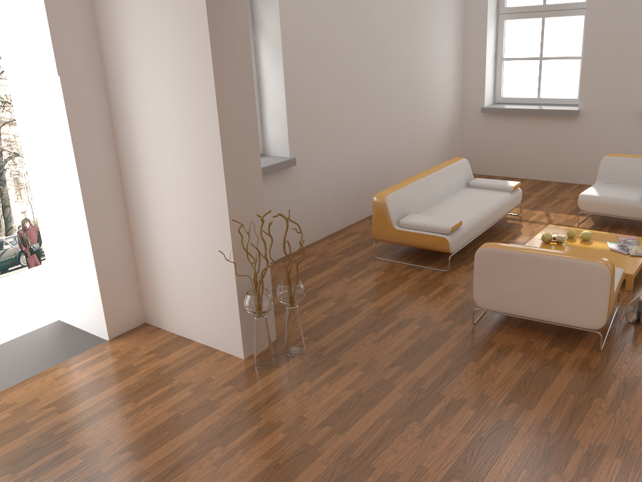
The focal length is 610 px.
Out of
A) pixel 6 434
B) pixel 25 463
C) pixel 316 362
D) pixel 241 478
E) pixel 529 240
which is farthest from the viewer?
pixel 529 240

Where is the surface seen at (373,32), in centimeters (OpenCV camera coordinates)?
(59, -237, 697)

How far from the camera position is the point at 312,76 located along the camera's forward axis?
6228 millimetres

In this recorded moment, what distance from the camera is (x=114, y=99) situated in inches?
173

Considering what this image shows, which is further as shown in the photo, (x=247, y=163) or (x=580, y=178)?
(x=580, y=178)

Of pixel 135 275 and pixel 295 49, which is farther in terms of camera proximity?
pixel 295 49

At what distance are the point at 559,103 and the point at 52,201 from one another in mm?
6848

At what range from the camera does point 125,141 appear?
4451mm

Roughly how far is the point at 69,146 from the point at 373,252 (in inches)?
124

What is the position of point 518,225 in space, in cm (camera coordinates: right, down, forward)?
(221, -17, 686)

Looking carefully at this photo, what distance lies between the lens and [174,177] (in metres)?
4.23

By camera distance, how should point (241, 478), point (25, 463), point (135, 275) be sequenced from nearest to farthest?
1. point (241, 478)
2. point (25, 463)
3. point (135, 275)

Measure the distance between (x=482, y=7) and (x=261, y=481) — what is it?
7.43m

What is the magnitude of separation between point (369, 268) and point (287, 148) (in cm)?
146

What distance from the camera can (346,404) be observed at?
3765 millimetres

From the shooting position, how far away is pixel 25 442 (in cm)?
357

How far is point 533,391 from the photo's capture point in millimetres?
3794

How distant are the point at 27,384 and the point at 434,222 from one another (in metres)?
3.64

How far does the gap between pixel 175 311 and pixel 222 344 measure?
51 centimetres

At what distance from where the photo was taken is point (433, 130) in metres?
8.50

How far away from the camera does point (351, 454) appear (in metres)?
3.32

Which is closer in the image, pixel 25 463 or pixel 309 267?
pixel 25 463

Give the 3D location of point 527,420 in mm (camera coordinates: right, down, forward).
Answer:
(1187, 1032, 3519)
